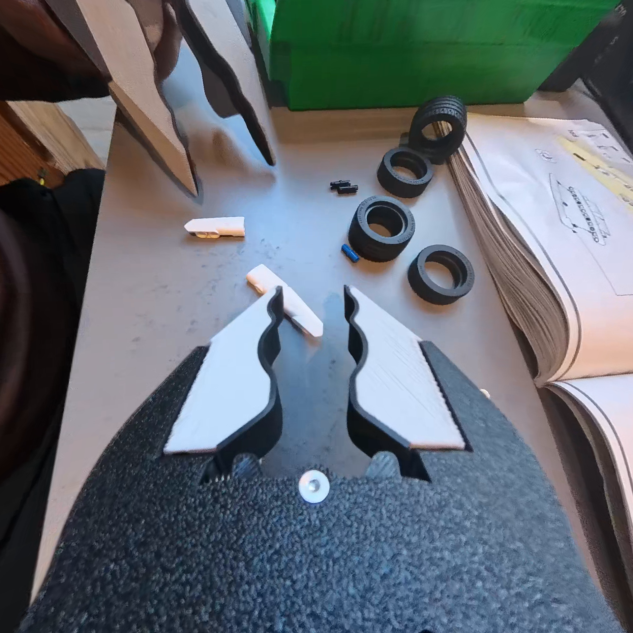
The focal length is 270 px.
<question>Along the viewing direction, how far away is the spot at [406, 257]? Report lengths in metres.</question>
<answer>Approximately 0.200 m.</answer>
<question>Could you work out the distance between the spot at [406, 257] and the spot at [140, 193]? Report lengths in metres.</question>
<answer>Around 0.199 m.</answer>
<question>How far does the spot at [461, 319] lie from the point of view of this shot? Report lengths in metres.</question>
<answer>That's 0.187 m.</answer>
